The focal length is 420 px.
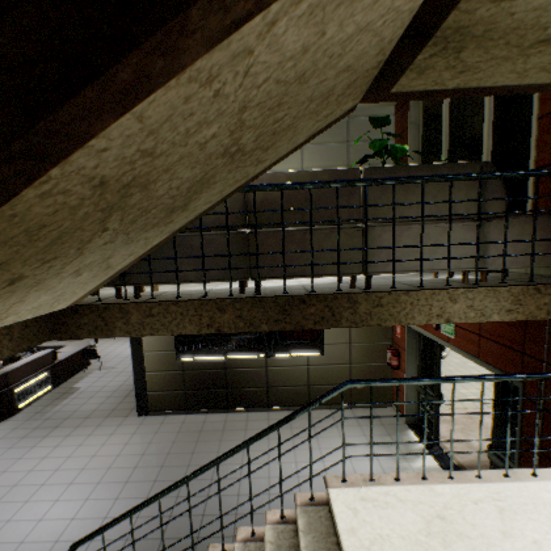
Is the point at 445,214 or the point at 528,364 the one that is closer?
the point at 445,214

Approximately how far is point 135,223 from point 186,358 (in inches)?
307

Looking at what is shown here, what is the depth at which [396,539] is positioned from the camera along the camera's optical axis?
295 centimetres

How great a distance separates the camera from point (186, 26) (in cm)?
106

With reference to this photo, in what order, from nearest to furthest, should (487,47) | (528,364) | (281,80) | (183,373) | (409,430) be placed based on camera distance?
(281,80), (487,47), (528,364), (409,430), (183,373)

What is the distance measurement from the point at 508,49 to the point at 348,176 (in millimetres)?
1474

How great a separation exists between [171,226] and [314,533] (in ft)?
8.98

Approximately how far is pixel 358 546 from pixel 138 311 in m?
2.57

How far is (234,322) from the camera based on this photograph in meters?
3.66

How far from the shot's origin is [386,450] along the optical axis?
25.6ft

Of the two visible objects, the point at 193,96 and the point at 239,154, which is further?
the point at 239,154

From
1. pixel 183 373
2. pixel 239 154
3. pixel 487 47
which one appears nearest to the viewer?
pixel 239 154

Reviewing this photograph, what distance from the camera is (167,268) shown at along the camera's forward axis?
397cm

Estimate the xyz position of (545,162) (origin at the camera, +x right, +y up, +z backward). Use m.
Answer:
(2.74, 1.12, -4.57)

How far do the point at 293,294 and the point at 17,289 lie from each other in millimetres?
2253

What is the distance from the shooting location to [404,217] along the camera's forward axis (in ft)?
12.8

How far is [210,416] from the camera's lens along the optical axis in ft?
31.9

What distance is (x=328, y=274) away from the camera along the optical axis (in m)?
4.01

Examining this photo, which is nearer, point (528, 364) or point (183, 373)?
point (528, 364)

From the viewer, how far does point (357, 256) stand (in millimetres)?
4012

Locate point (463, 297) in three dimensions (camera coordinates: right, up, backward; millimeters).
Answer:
(1614, -206, -3694)

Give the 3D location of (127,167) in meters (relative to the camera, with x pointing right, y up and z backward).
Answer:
(-0.55, 0.40, -1.60)

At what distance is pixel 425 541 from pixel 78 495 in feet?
19.5
